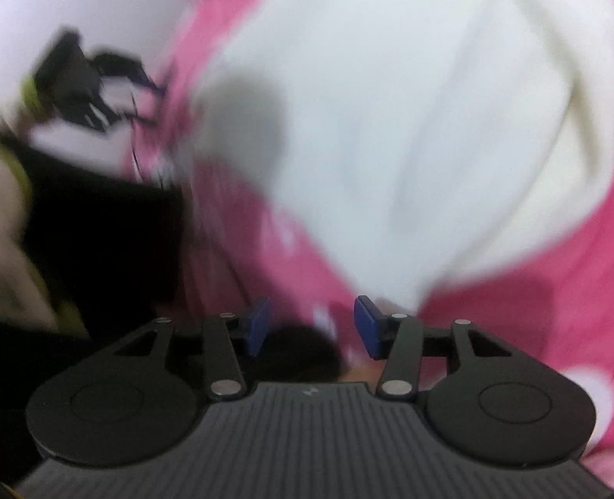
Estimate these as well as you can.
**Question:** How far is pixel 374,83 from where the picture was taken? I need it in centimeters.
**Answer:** 22.6cm

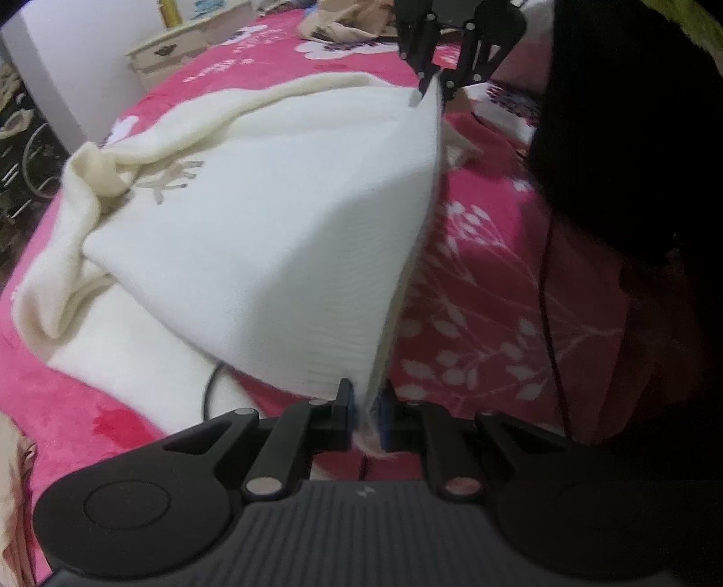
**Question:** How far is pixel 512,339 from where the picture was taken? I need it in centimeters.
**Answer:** 22.7cm

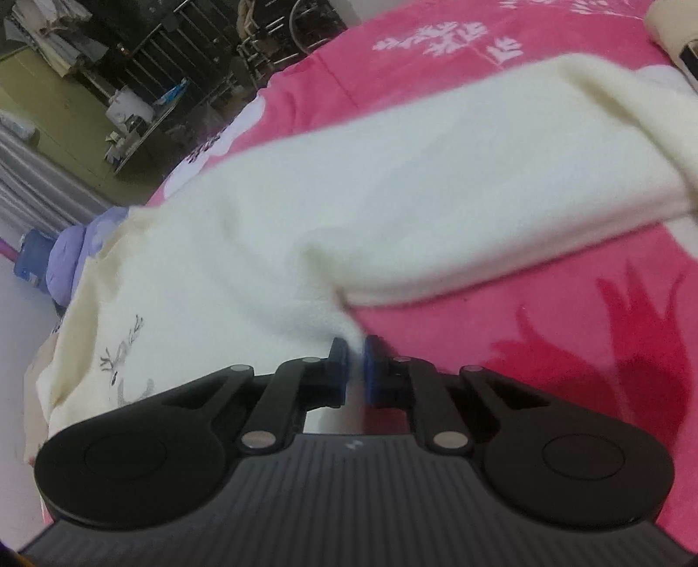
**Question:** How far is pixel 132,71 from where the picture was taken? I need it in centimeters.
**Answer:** 183.1cm

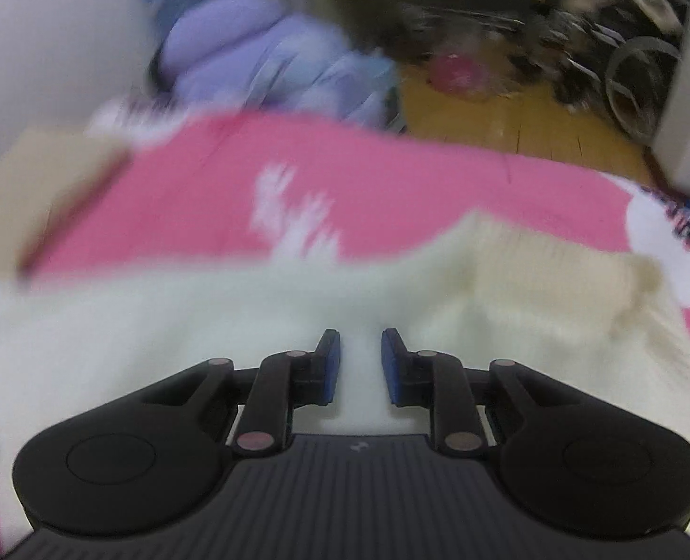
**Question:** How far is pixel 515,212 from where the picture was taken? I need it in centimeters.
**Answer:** 17.2cm

